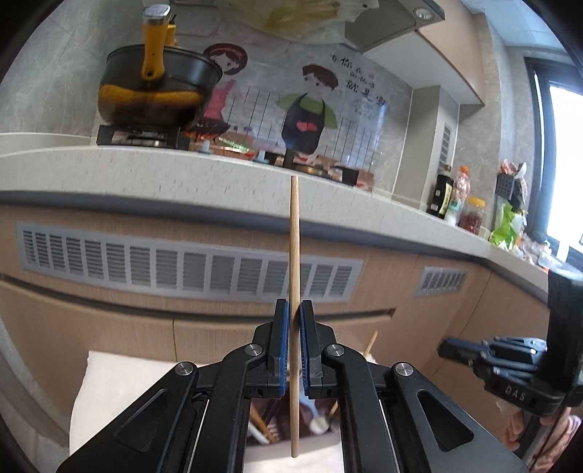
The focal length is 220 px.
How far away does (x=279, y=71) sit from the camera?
0.666 meters

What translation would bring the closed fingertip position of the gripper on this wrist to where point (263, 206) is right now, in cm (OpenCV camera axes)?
(-3.2, -8.0, 11.7)

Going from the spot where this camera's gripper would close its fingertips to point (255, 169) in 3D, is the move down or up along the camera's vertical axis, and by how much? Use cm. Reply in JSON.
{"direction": "up", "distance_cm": 11.8}

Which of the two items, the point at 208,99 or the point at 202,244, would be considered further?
the point at 208,99

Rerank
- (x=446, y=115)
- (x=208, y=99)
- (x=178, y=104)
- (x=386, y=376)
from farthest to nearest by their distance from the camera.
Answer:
(x=446, y=115), (x=208, y=99), (x=178, y=104), (x=386, y=376)

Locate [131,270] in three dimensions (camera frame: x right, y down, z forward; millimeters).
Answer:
(-210, 31, 237)

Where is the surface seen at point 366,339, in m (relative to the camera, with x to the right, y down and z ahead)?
(0.166, 0.207, 0.449)

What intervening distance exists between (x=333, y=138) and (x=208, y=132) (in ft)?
1.626

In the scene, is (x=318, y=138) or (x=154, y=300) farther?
(x=318, y=138)

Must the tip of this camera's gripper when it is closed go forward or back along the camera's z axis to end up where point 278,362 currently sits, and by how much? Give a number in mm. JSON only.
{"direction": "back", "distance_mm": 55}

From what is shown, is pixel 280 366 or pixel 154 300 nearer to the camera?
pixel 280 366

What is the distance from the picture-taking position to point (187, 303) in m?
0.281

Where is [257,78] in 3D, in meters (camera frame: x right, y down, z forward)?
(-0.129, -0.624, 0.653)

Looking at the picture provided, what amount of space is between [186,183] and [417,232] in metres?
0.361

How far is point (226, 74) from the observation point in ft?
2.009

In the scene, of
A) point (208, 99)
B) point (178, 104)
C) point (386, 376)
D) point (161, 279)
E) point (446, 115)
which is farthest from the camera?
point (446, 115)

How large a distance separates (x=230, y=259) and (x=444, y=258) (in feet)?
1.609

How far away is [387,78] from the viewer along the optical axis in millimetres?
792

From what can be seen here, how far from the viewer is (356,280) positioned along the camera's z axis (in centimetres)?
37.1

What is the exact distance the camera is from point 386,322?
0.453 metres

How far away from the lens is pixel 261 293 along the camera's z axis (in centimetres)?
31.5

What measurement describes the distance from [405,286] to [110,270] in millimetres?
530

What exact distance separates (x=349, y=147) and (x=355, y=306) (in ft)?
2.402

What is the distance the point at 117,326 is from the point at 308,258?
0.322 m

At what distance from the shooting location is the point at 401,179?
97.9cm

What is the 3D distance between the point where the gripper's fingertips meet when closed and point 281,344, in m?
0.045

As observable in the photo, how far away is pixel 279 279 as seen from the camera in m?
0.317
